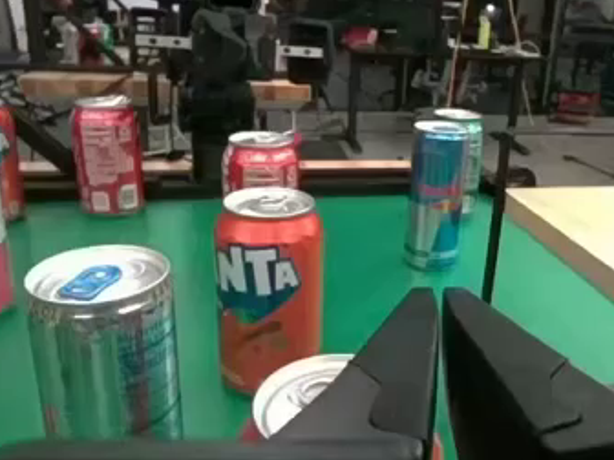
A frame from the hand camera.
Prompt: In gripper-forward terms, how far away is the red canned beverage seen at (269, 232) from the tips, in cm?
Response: Around 21.4 centimetres forward.

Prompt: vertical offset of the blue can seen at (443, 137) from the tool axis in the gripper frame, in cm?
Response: The up/down move of the end effector in its own frame that lines it up with the blue can seen at (443, 137) is 6.5 centimetres down.

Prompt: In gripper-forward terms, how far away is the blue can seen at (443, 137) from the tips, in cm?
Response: Around 42.6 centimetres forward.

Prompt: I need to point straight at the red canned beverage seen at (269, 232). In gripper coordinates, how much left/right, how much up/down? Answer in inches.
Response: Aligning the claw with the red canned beverage seen at (269, 232) in the end effector's frame takes 3.2 inches to the left and 2.8 inches down.

